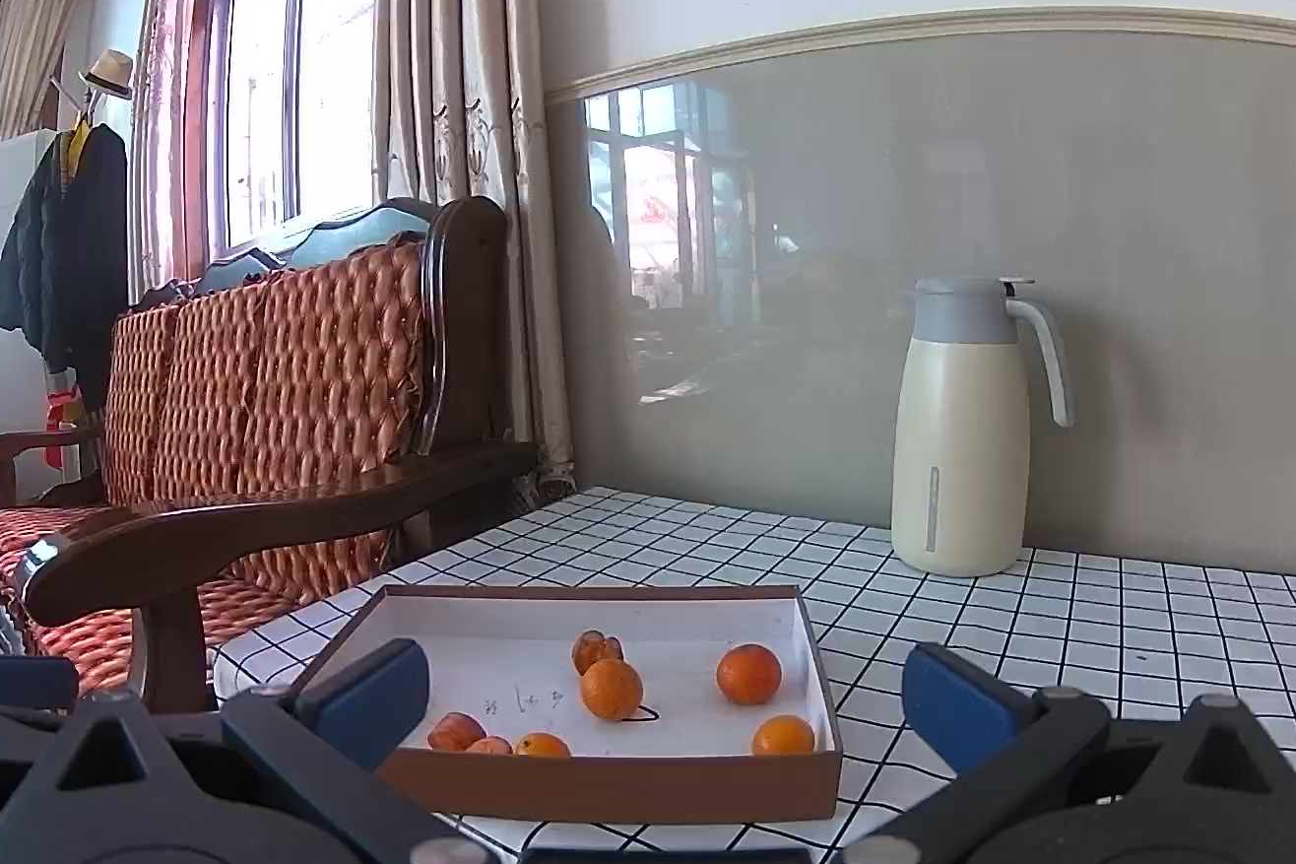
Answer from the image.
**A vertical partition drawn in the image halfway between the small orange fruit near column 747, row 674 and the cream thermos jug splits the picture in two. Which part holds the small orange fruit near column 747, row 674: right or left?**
left

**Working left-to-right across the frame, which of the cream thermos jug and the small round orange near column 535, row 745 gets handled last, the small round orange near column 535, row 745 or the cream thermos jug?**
the cream thermos jug

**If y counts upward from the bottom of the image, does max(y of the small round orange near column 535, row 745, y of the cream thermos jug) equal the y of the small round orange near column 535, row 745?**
no

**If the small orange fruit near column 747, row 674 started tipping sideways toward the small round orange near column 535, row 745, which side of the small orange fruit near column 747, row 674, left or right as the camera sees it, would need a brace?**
left

